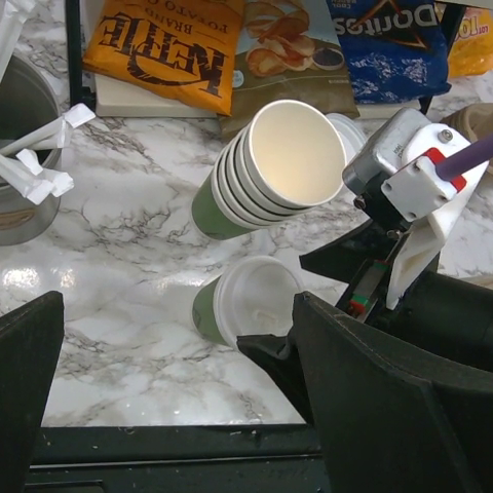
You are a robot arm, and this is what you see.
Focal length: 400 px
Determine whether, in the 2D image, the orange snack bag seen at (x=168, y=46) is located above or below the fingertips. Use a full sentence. In the 2D image, the orange snack bag seen at (x=168, y=46) is above the fingertips.
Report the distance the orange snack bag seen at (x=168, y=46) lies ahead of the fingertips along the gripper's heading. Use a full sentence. Along the gripper's pointing direction, the orange snack bag seen at (x=168, y=46) lies ahead of the fingertips by 35.2 cm.
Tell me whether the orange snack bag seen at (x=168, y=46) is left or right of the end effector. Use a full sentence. To line up with the orange snack bag seen at (x=168, y=46), the gripper must shift left.
